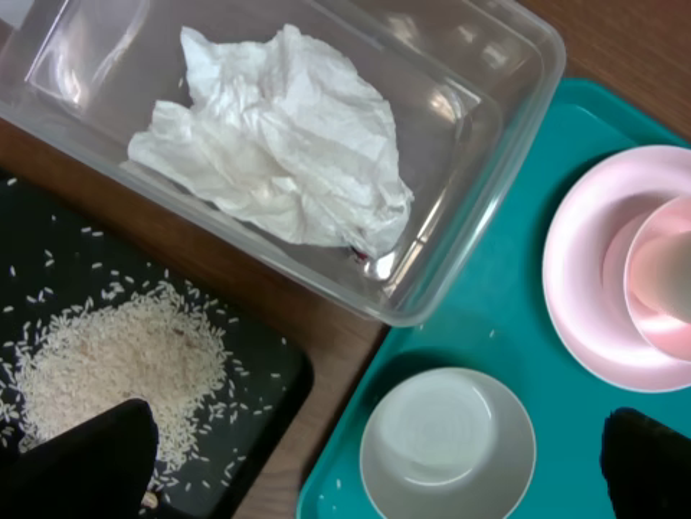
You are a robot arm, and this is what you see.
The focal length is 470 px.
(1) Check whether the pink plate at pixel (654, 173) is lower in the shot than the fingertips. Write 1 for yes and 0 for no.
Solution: 0
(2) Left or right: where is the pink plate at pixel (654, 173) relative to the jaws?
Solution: right
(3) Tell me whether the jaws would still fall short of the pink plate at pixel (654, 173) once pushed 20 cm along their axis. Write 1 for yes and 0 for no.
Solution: 1
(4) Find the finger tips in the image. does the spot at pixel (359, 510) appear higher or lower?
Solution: lower
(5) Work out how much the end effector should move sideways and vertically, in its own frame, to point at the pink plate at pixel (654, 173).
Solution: right 21.2 cm, down 2.6 cm
